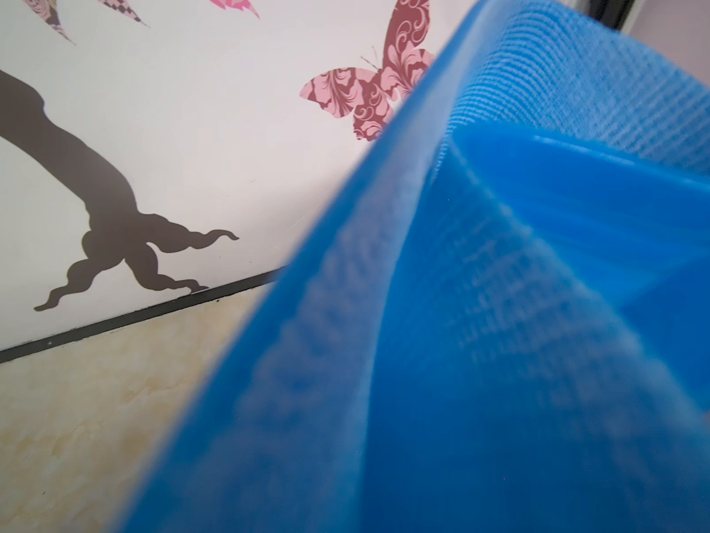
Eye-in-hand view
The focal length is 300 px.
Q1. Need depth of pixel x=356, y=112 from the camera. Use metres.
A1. Approximately 0.371 metres.

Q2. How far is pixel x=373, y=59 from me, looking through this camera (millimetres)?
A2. I'd estimate 342 millimetres.

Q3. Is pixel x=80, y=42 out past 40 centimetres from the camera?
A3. no

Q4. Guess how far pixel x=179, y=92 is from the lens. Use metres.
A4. Depth: 0.290 metres.

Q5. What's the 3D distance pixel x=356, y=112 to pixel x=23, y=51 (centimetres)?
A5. Roughly 31.2 centimetres in a straight line.

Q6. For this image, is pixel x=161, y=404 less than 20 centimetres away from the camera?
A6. no

